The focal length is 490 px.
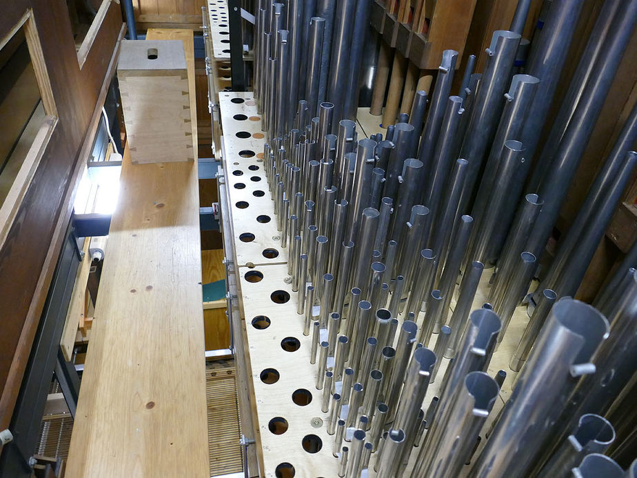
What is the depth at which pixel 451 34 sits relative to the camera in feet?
4.30

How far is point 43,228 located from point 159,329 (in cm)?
57

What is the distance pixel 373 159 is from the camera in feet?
3.49

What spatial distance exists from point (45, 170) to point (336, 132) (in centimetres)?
110

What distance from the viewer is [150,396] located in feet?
5.12

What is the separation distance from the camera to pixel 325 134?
4.40 ft

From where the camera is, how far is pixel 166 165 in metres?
2.52

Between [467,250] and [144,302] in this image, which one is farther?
[144,302]

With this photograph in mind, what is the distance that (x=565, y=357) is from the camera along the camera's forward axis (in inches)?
18.5

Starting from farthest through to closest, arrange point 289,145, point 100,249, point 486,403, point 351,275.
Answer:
point 100,249, point 289,145, point 351,275, point 486,403

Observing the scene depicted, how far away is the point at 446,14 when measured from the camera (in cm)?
127

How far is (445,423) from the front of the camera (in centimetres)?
66

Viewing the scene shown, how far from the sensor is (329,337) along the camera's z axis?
3.79 feet

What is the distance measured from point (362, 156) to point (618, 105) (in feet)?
1.76

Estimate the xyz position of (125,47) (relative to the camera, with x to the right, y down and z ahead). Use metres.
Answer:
(-0.94, -0.93, 2.36)

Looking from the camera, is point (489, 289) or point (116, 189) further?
point (116, 189)

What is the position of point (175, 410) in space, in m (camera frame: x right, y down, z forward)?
(-0.45, 0.54, 1.54)

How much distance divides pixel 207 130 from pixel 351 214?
4348mm

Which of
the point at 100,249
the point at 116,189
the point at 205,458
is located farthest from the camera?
the point at 100,249

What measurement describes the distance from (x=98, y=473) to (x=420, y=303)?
1.03 meters

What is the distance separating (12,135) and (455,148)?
205 cm

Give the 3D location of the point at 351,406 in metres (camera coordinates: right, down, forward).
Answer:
(0.07, 0.35, 1.00)

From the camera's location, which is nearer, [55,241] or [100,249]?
[55,241]
